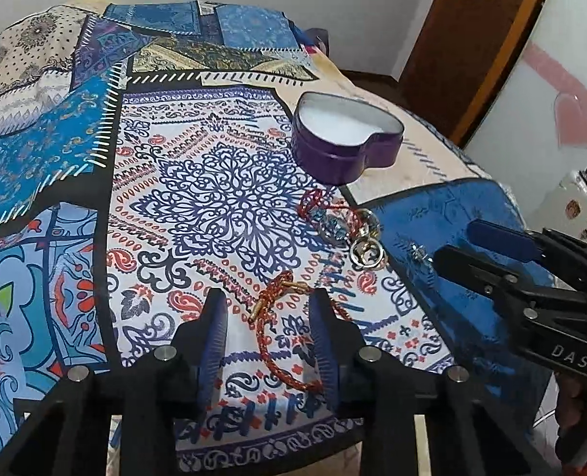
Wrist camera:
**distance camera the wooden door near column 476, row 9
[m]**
Roughly 1.165 metres.

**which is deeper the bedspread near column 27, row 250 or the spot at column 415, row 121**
I'd go with the spot at column 415, row 121.

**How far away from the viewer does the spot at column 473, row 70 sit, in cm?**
139.2 centimetres.

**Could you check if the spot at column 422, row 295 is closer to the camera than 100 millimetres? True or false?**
False

